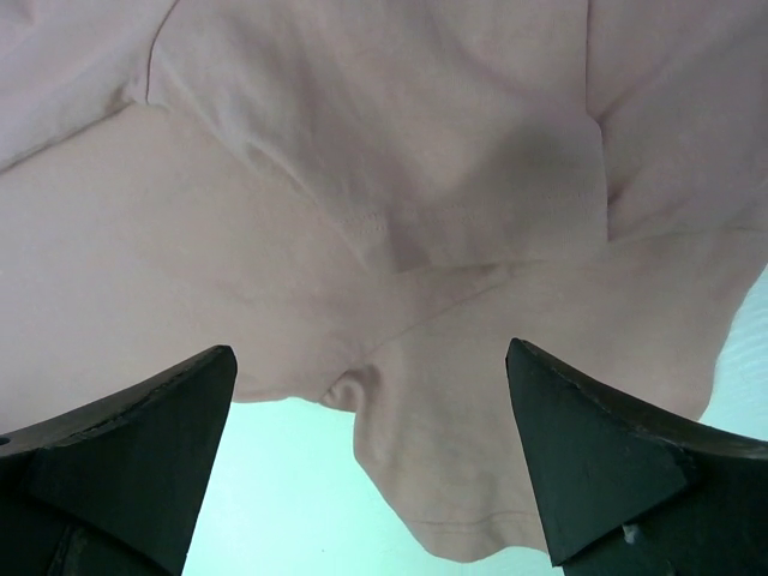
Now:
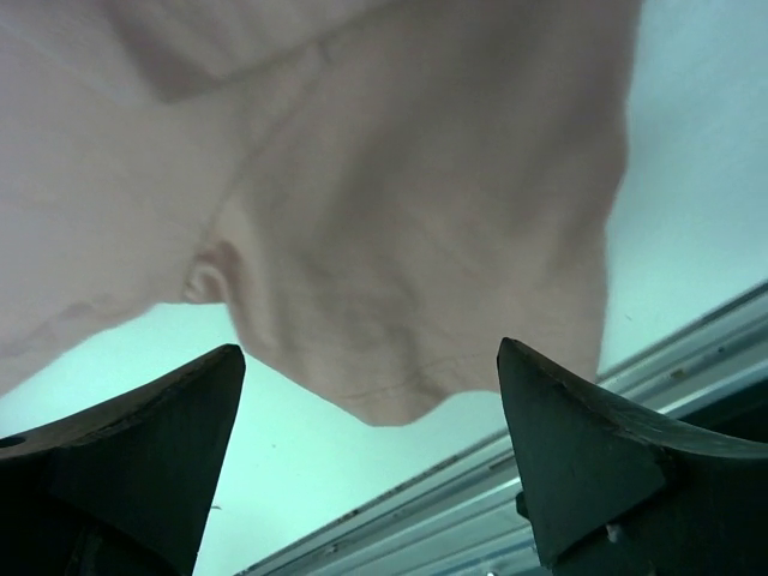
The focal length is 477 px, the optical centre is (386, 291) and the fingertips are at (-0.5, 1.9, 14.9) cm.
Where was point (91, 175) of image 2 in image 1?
[293, 291]
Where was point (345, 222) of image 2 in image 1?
[478, 382]
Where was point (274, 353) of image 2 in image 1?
[380, 468]
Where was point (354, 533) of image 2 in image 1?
out of view
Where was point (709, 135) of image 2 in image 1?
out of view
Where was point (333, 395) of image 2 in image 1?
[410, 517]
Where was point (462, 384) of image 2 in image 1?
[522, 538]
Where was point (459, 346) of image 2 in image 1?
[530, 504]
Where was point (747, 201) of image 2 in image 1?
out of view
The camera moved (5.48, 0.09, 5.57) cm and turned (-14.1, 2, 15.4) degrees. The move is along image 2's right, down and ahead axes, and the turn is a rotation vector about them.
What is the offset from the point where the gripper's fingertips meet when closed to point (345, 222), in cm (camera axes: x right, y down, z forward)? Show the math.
In image 1: (478, 382)
Lens distortion: small
Corrected for the turn = (478, 382) rotated by (14.1, -2, -15.4) degrees = (465, 240)
Disparity in x = 465 - 345 = 120 px
Pixels from centre = 465 - 386 = 79 px
Depth = (focal length * move right - pixels from centre * move ahead) / disparity = (477 * 5.48 - 79 * 5.57) / 120 = (2613.96 - 440.03) / 120 = 2173.93 / 120 = 18.1 cm
Right of the camera = (x - centre x) * depth / focal length = (345 - 386) * 18.1 / 477 = -1.6 cm
Down from the camera = (y - centre y) * depth / focal length = (222 - 291) * 18.1 / 477 = -2.6 cm
Offset = (right, down, depth) - fingertips = (-1.6, -2.6, 18.1) - (-0.5, 1.9, 14.9) = (-1.1, -4.5, 3.2) cm
Would the fingertips close on that exact spot? no
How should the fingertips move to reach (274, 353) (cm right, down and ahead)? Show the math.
In image 1: (380, 468)
Lens distortion: small
Corrected for the turn = (380, 468) rotated by (14.1, -2, -15.4) degrees = (394, 342)
Disparity in x = 394 - 274 = 120 px
Pixels from centre = 394 - 386 = 8 px
Depth = (focal length * move right - pixels from centre * move ahead) / disparity = (477 * 5.48 - 8 * 5.57) / 120 = (2613.96 - 44.56) / 120 = 2569.4 / 120 = 21.4 cm
Right of the camera = (x - centre x) * depth / focal length = (274 - 386) * 21.4 / 477 = -5.0 cm
Down from the camera = (y - centre y) * depth / focal length = (353 - 291) * 21.4 / 477 = 2.8 cm
Offset = (right, down, depth) - fingertips = (-5.0, 2.8, 21.4) - (-0.5, 1.9, 14.9) = (-4.5, 0.9, 6.5) cm
Would the fingertips close on that exact spot? no
